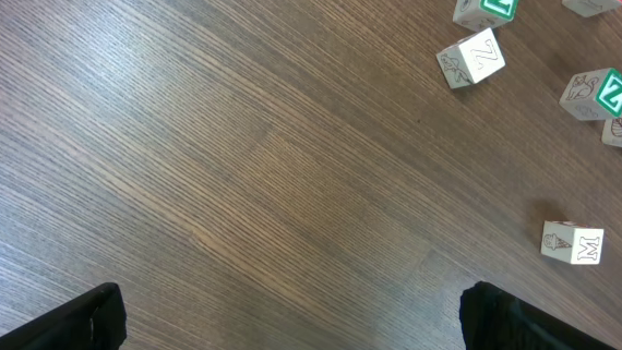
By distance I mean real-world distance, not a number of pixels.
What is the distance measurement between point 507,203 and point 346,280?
0.156m

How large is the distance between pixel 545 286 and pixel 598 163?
122 millimetres

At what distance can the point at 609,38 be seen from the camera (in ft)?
1.047

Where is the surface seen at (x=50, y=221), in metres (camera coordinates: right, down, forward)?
(-0.171, 0.031, 0.224)

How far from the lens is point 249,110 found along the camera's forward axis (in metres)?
0.249

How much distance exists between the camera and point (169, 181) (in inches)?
9.46

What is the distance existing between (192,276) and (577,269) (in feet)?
1.120

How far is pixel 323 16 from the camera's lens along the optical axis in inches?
10.11

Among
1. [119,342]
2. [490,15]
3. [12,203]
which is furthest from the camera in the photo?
[490,15]

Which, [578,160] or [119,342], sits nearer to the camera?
[119,342]

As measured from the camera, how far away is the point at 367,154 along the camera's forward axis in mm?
273

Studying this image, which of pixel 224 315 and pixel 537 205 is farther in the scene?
pixel 537 205

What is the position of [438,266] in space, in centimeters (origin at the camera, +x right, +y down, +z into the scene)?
(10.5, 7.6, 29.6)

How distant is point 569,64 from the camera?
1.021ft

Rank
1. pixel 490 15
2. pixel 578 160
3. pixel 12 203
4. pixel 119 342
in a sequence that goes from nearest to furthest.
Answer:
pixel 119 342, pixel 12 203, pixel 490 15, pixel 578 160

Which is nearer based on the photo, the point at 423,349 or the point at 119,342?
the point at 119,342

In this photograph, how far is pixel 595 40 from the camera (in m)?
0.316

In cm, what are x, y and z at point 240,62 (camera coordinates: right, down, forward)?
(-4.9, -7.8, 24.5)

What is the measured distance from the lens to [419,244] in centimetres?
29.0

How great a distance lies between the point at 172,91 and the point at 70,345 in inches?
7.63

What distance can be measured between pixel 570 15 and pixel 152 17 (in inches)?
13.25

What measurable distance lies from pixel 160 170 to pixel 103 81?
6.8cm

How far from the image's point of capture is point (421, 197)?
11.32 inches
